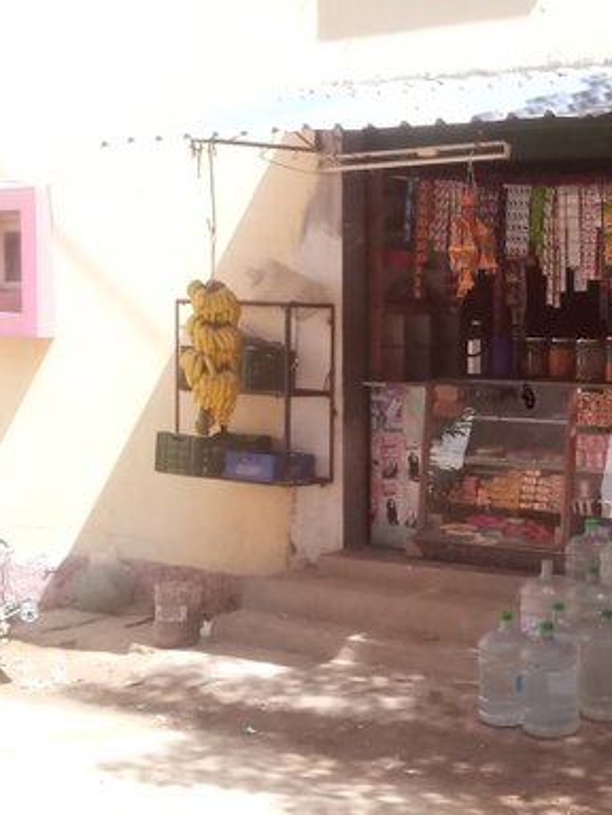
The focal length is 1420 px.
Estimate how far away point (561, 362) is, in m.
8.859
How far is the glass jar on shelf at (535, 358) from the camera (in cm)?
900.8
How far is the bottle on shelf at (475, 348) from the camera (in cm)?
922.7
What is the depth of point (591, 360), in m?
8.641
